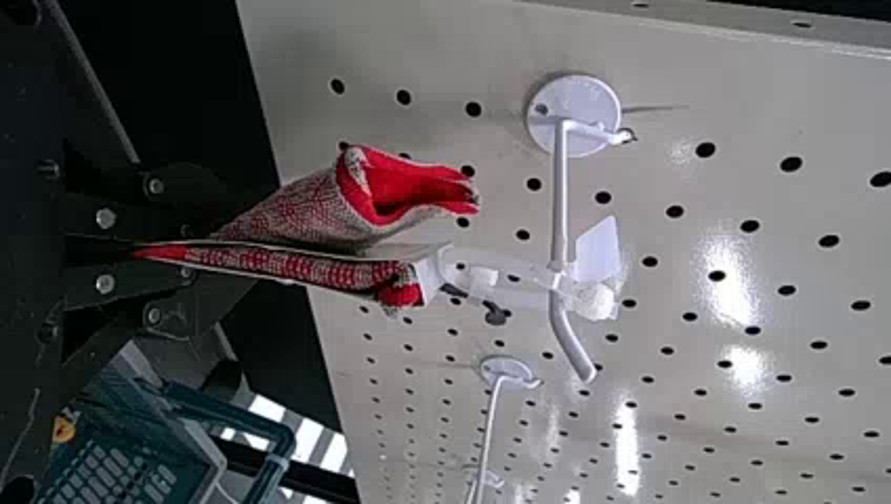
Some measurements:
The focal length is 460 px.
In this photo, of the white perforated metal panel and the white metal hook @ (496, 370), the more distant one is the white metal hook.
